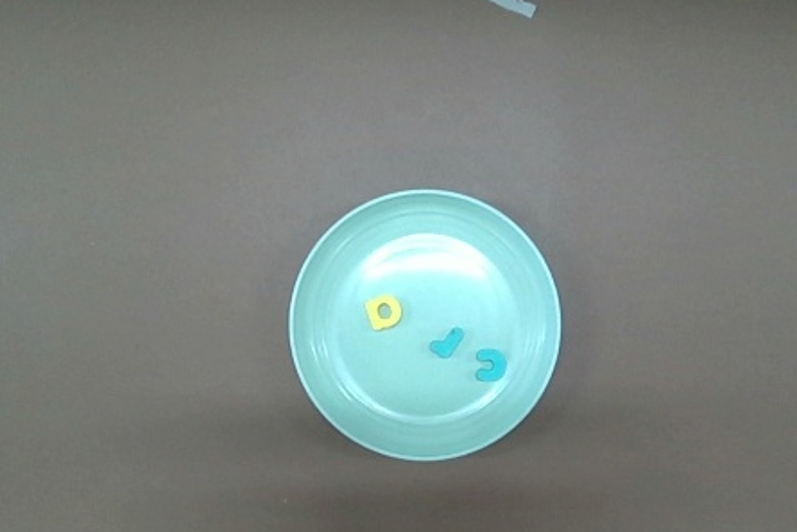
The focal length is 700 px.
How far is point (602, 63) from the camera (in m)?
0.520
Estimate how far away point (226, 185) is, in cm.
52.7
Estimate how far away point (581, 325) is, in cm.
52.9
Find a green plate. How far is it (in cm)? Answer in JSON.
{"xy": [326, 375], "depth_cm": 51.7}
